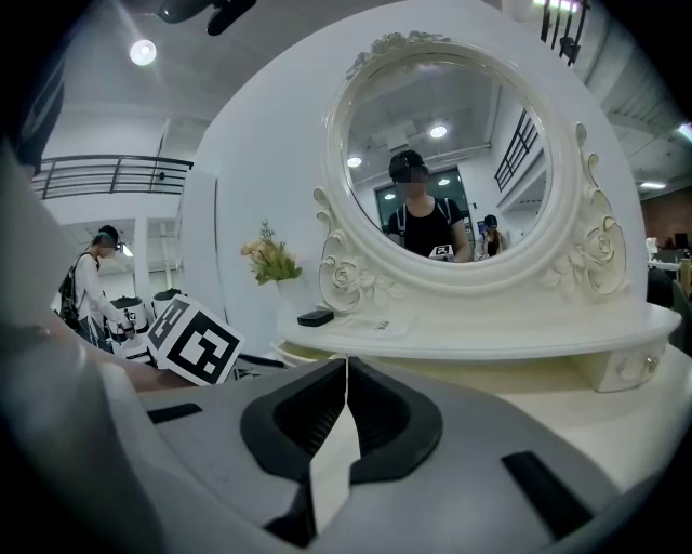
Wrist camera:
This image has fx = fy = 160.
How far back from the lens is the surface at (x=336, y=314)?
~14.9 in
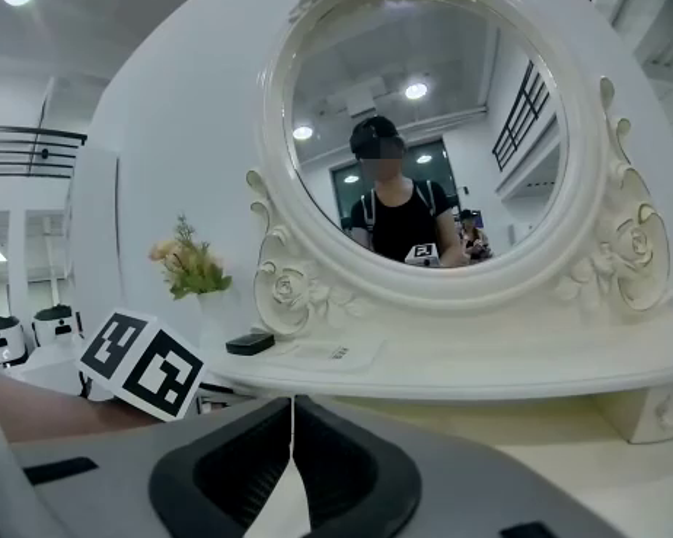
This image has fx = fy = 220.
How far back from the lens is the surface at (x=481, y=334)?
~10.0 in
